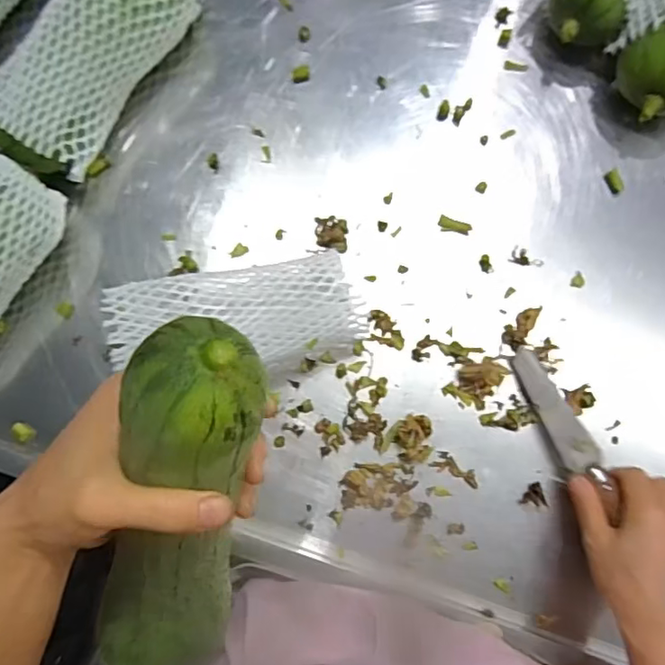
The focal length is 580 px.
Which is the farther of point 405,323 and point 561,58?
point 561,58

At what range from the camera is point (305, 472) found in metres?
0.466

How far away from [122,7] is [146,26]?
0.065 ft

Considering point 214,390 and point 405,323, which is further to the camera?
point 405,323

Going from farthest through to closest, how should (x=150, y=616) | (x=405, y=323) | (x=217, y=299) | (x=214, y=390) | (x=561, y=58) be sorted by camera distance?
(x=561, y=58)
(x=405, y=323)
(x=217, y=299)
(x=150, y=616)
(x=214, y=390)

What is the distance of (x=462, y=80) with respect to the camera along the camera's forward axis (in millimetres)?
539

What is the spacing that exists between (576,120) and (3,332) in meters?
0.518

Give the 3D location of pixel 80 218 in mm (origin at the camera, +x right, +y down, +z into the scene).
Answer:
(-212, -91, 524)

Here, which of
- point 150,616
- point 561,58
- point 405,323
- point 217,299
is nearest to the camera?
point 150,616

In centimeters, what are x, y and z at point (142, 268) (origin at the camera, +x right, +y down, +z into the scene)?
(-15.5, -4.7, 50.0)

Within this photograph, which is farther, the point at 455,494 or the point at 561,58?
the point at 561,58

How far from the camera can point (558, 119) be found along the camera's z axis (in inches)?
20.75

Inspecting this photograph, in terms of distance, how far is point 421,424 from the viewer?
468mm

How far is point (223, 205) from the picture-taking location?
1.708 ft

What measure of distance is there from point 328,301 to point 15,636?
288 millimetres

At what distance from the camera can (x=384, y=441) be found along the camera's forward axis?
0.471 meters

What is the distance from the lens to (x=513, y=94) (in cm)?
53.5

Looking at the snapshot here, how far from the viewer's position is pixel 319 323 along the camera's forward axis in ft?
1.448

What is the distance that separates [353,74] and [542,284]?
0.801ft

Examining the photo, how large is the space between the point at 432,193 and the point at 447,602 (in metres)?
0.343

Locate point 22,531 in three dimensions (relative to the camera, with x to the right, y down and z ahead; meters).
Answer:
(-0.134, 0.088, 0.247)

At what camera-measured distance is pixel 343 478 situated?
1.519 ft

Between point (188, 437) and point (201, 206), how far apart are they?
34.2cm
